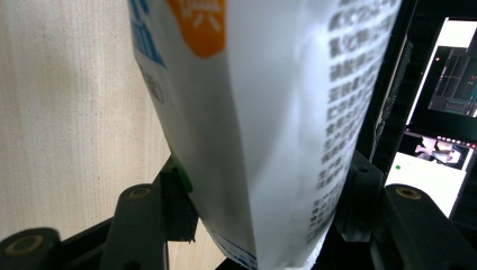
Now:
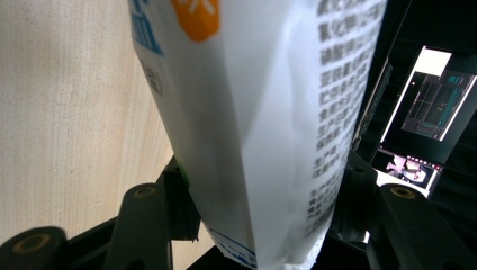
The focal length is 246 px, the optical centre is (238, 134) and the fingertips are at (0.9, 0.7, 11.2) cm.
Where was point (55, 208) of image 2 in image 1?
[88, 214]
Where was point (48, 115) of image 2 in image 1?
[72, 125]
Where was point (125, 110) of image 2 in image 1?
[143, 115]
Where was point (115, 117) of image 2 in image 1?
[134, 122]
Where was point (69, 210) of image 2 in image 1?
[100, 216]
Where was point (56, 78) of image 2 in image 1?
[76, 89]
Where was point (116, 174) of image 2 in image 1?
[140, 178]
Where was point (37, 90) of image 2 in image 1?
[60, 103]
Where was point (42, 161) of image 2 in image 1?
[71, 170]
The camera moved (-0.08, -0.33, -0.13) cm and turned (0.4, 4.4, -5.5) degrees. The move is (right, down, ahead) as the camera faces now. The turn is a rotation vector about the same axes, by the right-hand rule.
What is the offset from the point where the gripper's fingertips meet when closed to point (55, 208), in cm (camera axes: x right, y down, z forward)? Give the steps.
Same point in image 1: (88, 214)
Lens distortion: small
With the camera's turn undone = (88, 214) rotated by (-0.4, -4.4, 5.5) degrees = (53, 204)
Parallax in y = 204 - 208 = -4 px, too small to triangulate
Depth ~ 17.8 cm
Right of the camera ~ -13.4 cm
Down from the camera ~ 5.4 cm
Offset = (right, down, depth) - fingertips = (-13.4, 5.4, 17.8) - (0.9, 0.7, 11.2) = (-14.3, 4.7, 6.6) cm
Is that point where the fingertips would close? no
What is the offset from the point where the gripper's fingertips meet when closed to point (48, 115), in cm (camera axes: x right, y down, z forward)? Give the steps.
Same point in image 1: (72, 125)
Lens distortion: small
With the camera's turn undone = (72, 125) rotated by (-0.4, -4.4, 5.5) degrees = (45, 109)
Parallax in y = 109 - 115 = -6 px, too small to triangulate
Depth ~ 15.3 cm
Right of the camera = (x - centre x) * depth / focal length = (48 - 238) * 15.3 / 246 = -11.8 cm
Down from the camera = (y - centre y) * depth / focal length = (115 - 134) * 15.3 / 246 = -1.2 cm
Offset = (right, down, depth) - fingertips = (-11.8, -1.2, 15.3) - (0.9, 0.7, 11.2) = (-12.7, -1.9, 4.1) cm
Is that point where the fingertips would close? no
